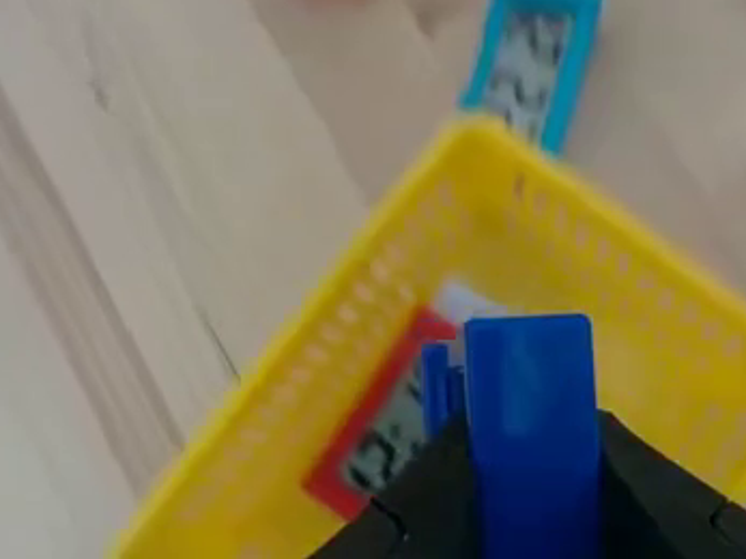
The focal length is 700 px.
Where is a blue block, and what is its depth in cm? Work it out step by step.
Location: (527, 353)
Edges: (473, 461), (599, 452)
Size in pixels = √((599 − 473)² + (461 − 452)²) = 126 px
Physical size ≈ 1.6 cm
Depth = focal length × physical size / size in pixels = 700 × 1.6 / 126 = 8.9 cm
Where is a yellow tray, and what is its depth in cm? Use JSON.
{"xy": [489, 222], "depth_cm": 21.9}
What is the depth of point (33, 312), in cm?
24.4
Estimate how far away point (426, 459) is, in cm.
8.8
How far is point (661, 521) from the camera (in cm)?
7.0
